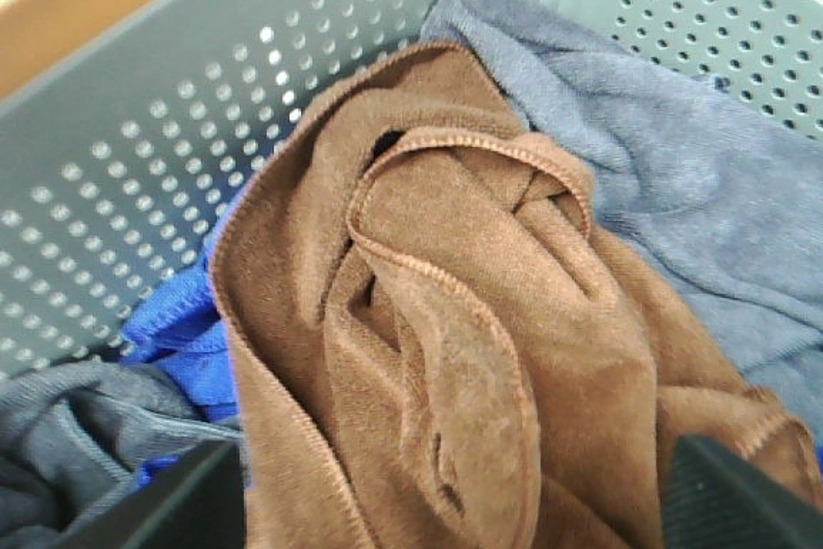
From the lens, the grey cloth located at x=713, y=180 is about 286 mm away.
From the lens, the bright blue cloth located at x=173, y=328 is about 271 mm away.
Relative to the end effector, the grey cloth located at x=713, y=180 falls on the right.
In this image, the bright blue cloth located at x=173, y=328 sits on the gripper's left.
